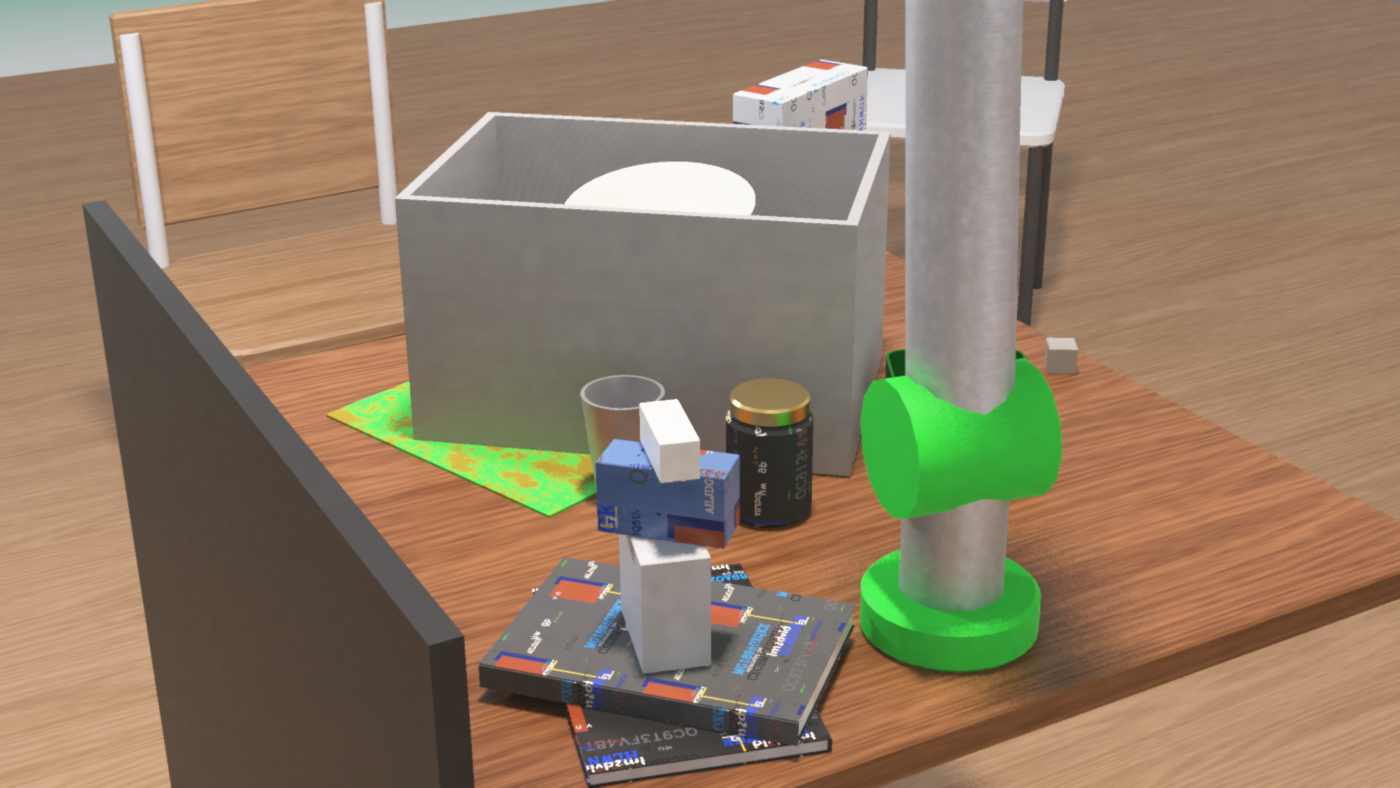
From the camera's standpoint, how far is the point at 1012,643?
4.148ft

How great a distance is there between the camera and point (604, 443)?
1462 millimetres

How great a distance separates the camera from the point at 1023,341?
1.795 meters

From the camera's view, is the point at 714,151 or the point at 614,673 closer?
the point at 614,673

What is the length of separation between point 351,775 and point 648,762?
7.59 inches

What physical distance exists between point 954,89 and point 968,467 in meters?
0.247

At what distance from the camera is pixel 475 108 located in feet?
17.450

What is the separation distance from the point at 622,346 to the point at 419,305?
0.577 feet

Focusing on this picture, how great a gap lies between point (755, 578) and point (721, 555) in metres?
0.043

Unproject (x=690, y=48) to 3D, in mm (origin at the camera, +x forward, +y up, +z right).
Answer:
(5951, 1118, -31)

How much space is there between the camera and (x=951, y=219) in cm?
117.0

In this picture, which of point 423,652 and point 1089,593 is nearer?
point 423,652

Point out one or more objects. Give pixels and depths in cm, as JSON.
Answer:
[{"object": "book", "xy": [729, 695], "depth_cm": 118.9}, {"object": "jar", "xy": [772, 451], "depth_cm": 141.9}]

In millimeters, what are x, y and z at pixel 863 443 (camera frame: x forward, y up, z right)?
(1283, -35, 114)

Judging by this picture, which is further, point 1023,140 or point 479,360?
point 1023,140

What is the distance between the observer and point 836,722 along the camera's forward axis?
1.211m

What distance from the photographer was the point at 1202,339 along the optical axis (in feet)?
12.225

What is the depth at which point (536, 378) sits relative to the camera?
5.079 ft
